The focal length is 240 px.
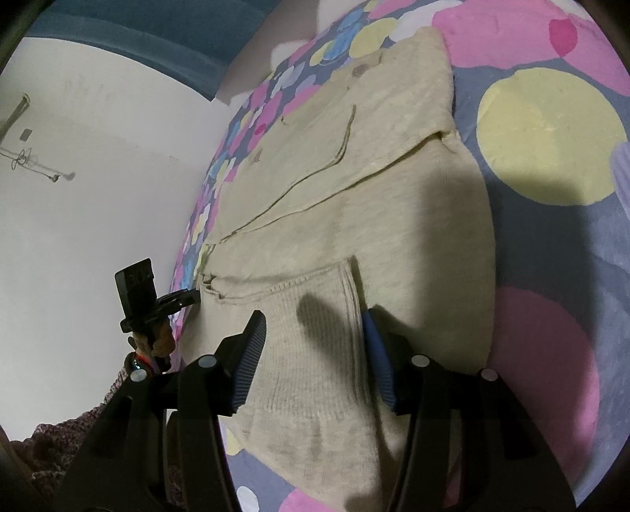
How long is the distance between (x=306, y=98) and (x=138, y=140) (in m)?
1.217

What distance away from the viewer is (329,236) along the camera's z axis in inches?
6.71

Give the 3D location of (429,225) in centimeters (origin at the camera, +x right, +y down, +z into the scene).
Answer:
(5.7, -1.4, 11.1)

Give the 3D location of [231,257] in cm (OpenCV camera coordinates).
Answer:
(-11.5, 0.5, 31.8)

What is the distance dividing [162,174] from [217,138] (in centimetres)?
40.6

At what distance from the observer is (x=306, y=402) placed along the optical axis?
11.8 cm

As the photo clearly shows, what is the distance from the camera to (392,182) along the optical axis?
139 mm

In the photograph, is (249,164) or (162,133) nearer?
(249,164)

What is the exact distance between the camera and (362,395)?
0.099 meters

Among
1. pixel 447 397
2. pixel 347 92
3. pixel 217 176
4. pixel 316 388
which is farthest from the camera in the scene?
pixel 217 176

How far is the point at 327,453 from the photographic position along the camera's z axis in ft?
0.301

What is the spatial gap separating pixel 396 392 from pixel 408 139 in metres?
0.137

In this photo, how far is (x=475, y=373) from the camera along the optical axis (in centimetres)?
7.0

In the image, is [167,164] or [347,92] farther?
[167,164]

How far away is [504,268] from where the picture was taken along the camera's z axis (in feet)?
0.253

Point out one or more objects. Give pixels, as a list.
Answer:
- blue curtain [130,35]
- white wall [98,196]

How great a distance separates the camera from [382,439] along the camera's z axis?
8.2 centimetres

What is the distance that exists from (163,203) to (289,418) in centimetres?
132.1
